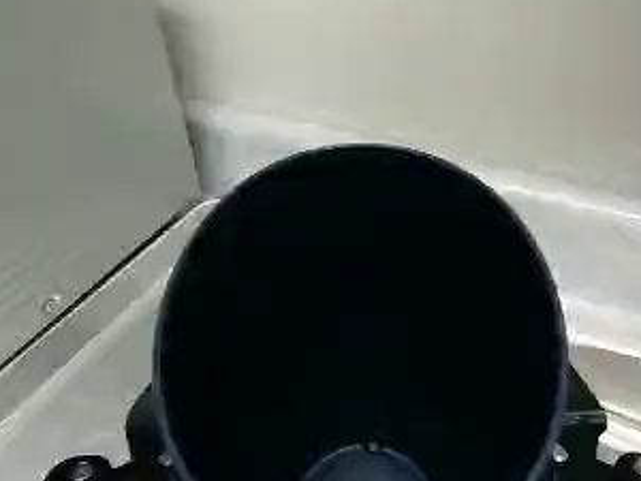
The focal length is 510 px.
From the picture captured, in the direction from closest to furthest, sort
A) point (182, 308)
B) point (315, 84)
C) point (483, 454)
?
point (182, 308)
point (483, 454)
point (315, 84)

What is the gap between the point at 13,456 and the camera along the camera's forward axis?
345 millimetres

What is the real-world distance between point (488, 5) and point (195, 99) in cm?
30.2

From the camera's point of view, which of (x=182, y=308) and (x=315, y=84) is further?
(x=315, y=84)

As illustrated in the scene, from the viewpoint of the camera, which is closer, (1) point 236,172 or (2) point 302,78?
(2) point 302,78

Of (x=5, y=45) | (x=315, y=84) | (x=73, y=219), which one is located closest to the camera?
(x=5, y=45)

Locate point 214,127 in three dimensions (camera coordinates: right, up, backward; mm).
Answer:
(-102, 110, -506)

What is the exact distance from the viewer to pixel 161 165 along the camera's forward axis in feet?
1.494

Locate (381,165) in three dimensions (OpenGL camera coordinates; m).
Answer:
(0.016, 0.020, -0.135)

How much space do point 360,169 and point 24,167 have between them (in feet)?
0.953

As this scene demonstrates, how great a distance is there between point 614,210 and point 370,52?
8.91 inches

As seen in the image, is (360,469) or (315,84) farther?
(315,84)

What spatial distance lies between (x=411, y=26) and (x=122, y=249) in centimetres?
29.6

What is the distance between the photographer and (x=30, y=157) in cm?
34.6

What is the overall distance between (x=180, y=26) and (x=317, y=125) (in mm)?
158

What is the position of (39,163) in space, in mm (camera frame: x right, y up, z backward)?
(-186, 51, -353)

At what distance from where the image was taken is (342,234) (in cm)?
14.9

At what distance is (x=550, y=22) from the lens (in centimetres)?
33.3

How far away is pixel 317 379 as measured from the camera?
0.184m

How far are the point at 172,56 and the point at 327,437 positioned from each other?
1.401ft

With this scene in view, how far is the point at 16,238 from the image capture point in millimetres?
355

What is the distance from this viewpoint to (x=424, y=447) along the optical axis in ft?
0.653

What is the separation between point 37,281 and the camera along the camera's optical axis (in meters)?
0.379
